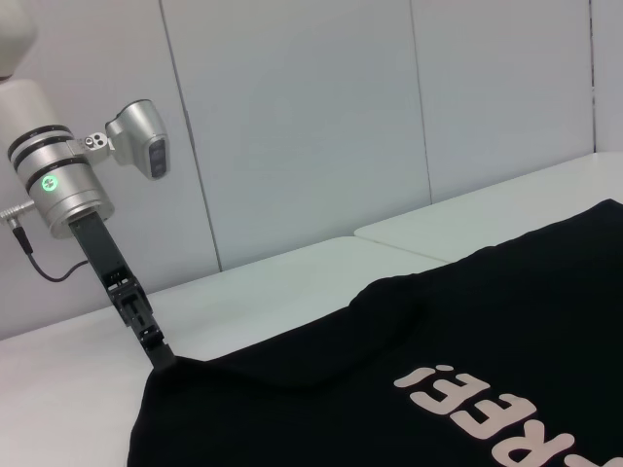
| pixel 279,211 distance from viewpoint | 907 mm. |
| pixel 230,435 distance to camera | 435 mm. |
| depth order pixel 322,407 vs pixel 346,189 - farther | Pixel 346,189. |
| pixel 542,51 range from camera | 1087 mm. |
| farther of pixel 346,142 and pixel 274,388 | Pixel 346,142. |
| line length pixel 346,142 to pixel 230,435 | 592 mm. |
